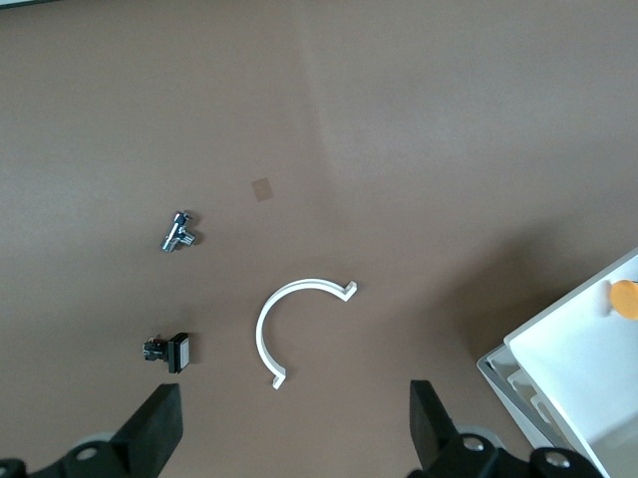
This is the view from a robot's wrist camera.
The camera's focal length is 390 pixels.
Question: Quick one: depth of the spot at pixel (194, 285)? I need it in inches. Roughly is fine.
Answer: 22 inches

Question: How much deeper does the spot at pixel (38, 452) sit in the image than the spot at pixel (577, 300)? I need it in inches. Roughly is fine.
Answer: 8 inches

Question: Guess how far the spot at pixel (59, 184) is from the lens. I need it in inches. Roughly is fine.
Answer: 21 inches

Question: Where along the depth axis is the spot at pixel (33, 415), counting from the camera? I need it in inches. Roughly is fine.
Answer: 23 inches

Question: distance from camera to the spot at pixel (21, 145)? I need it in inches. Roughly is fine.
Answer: 20 inches

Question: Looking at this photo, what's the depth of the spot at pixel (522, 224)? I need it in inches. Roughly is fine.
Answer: 23 inches

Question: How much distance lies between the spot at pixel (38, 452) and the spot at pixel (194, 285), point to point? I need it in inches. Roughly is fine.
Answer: 14 inches

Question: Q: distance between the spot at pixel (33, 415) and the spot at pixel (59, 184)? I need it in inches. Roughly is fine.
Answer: 14 inches

